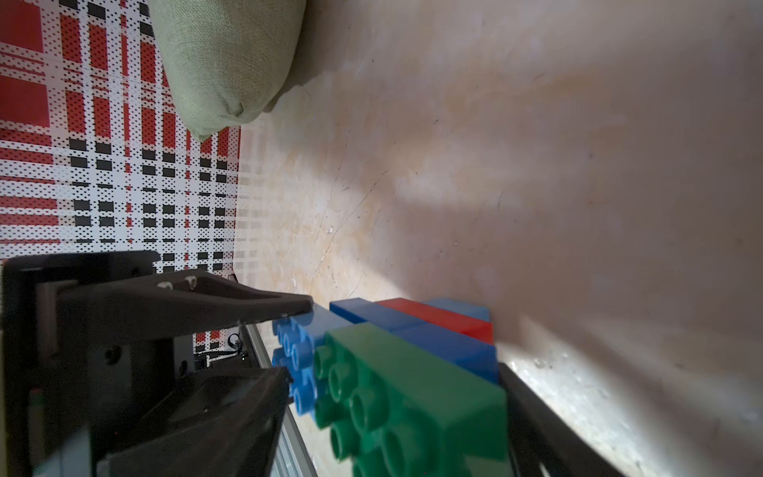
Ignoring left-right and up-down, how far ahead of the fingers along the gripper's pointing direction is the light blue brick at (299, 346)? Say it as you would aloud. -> Nine millimetres
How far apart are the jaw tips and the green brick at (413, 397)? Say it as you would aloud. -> Forty millimetres
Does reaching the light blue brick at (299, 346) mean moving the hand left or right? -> Left
